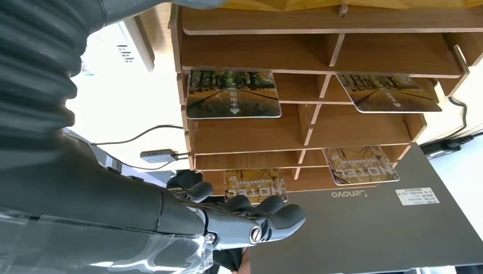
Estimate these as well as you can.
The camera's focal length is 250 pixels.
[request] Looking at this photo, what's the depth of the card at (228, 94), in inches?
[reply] 5.6 inches
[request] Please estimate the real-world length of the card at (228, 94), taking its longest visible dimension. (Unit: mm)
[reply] 53 millimeters
